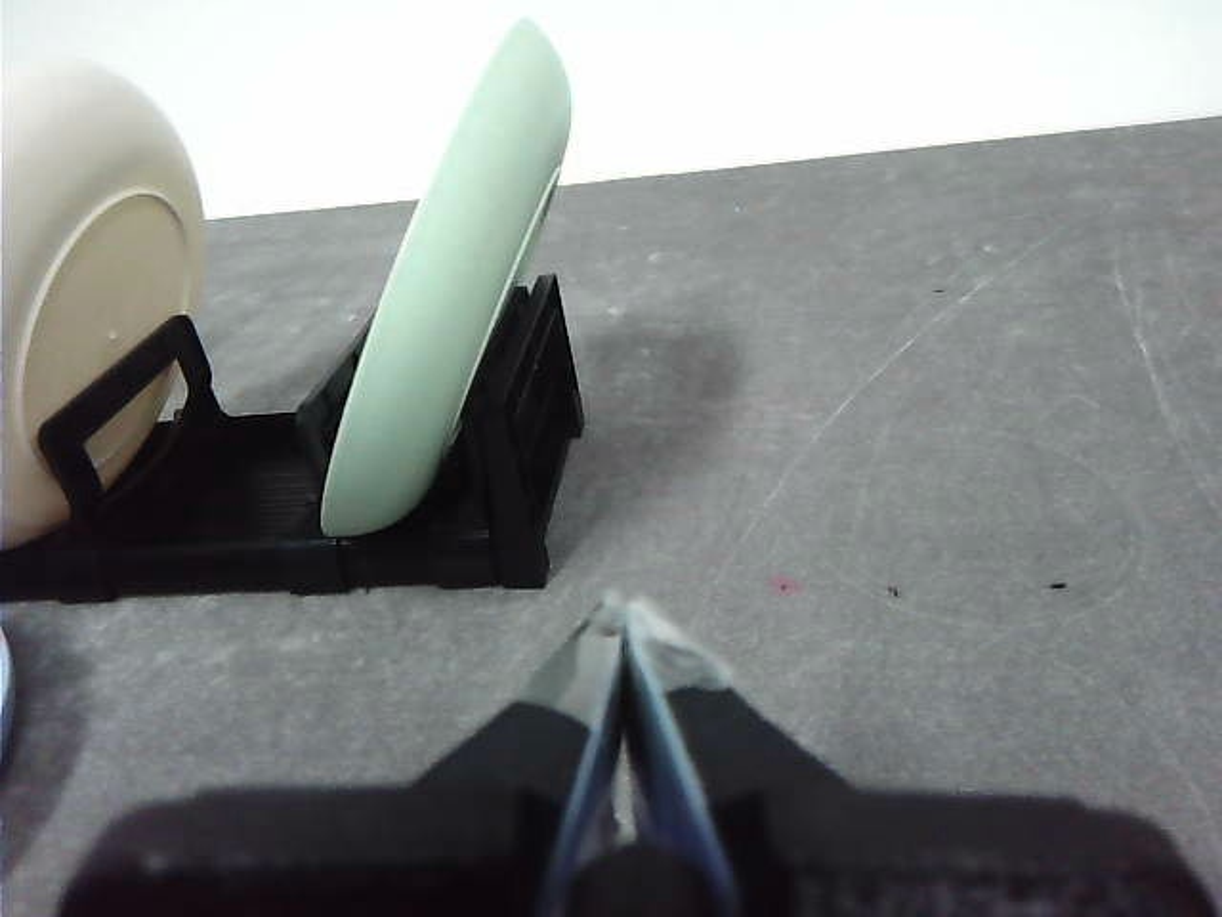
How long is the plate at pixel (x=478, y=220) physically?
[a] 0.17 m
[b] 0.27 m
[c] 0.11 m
a
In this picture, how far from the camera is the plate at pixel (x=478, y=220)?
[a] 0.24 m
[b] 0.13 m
a
